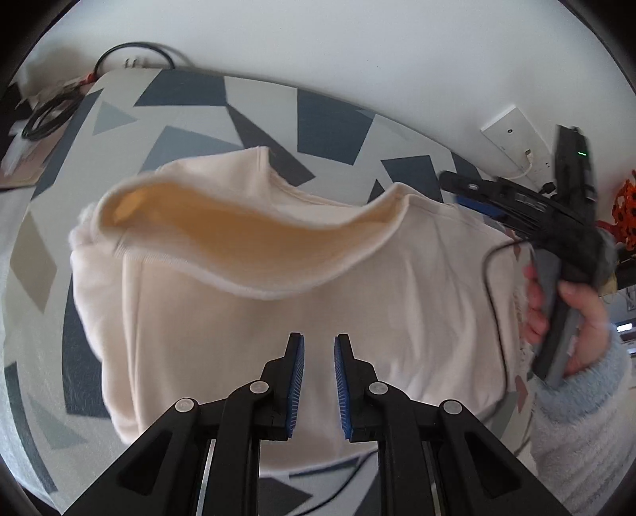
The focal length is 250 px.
Input: Please report how much more distance separates the camera from the spot at (432, 242) than from the spot at (301, 298). A rough figure will do.
Output: About 6 cm further away.
Input: Work out how far the patterned table at (330, 127) is from the camera's viewpoint. A rough figure will do.
Output: Around 25 cm.
Input: What's the z-distance of the cream fleece garment at (238, 338) from the camera? A rough figure will do.
Output: About 15 cm from the camera.
